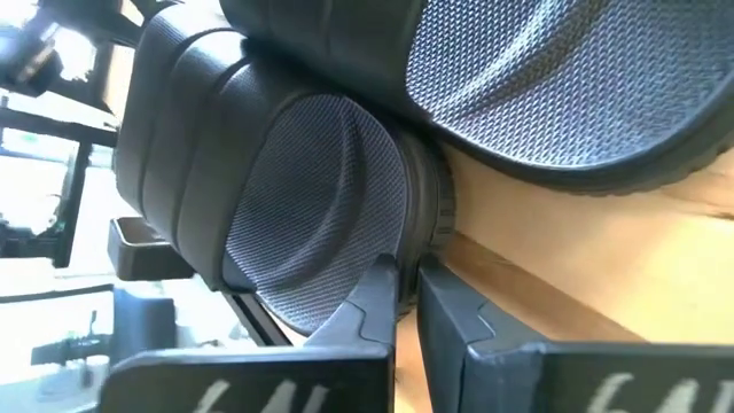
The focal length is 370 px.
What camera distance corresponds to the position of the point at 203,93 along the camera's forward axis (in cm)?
12.0

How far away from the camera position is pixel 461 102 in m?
0.110

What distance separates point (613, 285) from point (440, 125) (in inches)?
2.59

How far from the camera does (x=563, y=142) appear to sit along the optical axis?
9.3 centimetres

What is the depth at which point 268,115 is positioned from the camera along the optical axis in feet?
0.364

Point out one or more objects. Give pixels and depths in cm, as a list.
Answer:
- strapped slide (310, 207): 12.6 cm

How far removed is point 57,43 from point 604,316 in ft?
1.181

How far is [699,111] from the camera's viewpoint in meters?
0.078

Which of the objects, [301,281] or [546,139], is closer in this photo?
[546,139]

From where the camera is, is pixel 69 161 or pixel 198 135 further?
pixel 69 161

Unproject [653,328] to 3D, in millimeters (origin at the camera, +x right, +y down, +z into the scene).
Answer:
(72, 31, 93)

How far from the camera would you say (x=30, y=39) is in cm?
24.1

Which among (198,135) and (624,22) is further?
(198,135)

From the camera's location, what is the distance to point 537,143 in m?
0.097

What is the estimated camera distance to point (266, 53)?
12.4 centimetres

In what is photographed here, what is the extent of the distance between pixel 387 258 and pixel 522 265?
0.047 m

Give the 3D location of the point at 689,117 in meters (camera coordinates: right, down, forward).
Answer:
(0.068, -0.019, 0.079)

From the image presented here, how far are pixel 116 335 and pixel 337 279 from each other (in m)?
1.624
